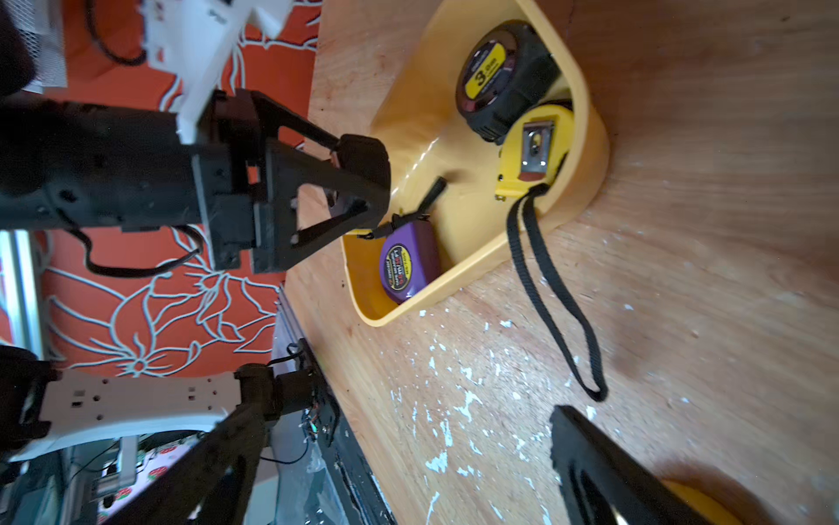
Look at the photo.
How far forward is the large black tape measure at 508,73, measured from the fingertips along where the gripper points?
The remaining forward travel before the fingers are even with the large black tape measure at 508,73 is 156 mm.
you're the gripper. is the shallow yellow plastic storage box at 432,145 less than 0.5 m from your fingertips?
Yes
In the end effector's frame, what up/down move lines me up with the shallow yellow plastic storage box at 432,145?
In the gripper's frame, the vertical correction needed to align with the shallow yellow plastic storage box at 432,145 is 48 mm up.
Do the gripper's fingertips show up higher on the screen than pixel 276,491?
Yes.
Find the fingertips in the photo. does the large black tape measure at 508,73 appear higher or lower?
The large black tape measure at 508,73 is higher in the photo.
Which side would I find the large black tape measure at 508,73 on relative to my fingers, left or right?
The large black tape measure at 508,73 is positioned to the gripper's right.
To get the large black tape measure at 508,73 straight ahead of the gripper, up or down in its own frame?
In the gripper's frame, the vertical direction toward the large black tape measure at 508,73 is up.
